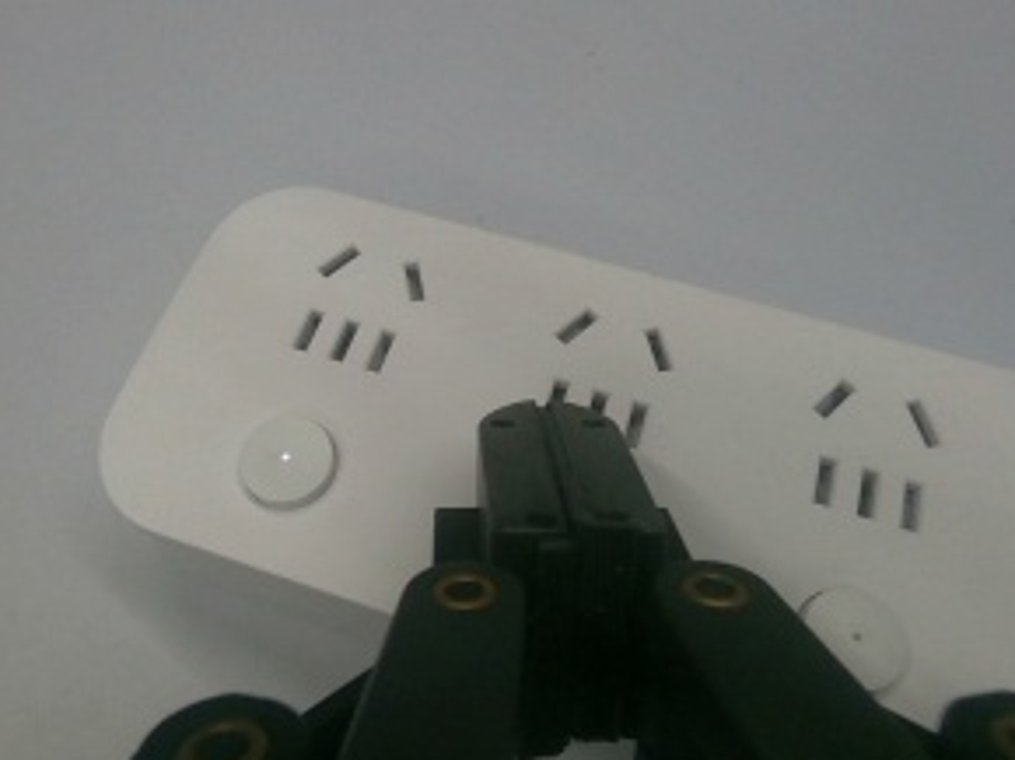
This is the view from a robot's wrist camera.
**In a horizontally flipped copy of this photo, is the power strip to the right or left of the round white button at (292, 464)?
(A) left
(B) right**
(A) left

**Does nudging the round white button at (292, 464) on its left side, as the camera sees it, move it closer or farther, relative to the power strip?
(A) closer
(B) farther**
(A) closer

